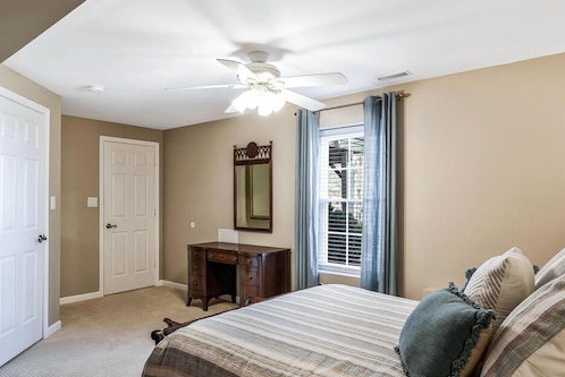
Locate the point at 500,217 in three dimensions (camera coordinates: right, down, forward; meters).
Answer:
(1.79, 0.24, 3.21)

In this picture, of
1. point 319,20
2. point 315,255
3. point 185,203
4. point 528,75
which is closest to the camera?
point 319,20

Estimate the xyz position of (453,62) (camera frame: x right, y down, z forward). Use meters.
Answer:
(1.37, -1.01, 3.20)

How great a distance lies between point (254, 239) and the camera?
4.93m

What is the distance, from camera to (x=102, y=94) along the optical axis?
13.4ft

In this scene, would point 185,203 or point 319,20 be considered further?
point 185,203

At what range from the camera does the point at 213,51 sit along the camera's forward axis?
2.88m

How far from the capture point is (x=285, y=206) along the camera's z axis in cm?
463

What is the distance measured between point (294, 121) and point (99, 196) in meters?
2.94

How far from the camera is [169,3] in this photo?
7.15 feet

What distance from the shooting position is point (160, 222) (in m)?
6.09

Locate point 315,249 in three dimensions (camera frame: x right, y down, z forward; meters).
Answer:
(0.36, 0.67, 4.23)

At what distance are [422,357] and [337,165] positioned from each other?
10.1ft

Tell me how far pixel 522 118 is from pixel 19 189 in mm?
4249

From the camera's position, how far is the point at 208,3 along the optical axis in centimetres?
220

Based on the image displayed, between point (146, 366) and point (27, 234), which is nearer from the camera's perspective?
point (146, 366)

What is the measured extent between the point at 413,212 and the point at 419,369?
2477 mm

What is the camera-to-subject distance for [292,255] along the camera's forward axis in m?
4.53

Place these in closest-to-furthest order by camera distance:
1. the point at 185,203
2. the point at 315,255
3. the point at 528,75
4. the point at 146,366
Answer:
1. the point at 146,366
2. the point at 528,75
3. the point at 315,255
4. the point at 185,203

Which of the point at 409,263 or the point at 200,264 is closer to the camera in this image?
the point at 409,263

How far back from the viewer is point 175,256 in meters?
5.91

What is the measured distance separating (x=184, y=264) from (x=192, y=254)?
3.30 ft

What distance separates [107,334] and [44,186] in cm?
159
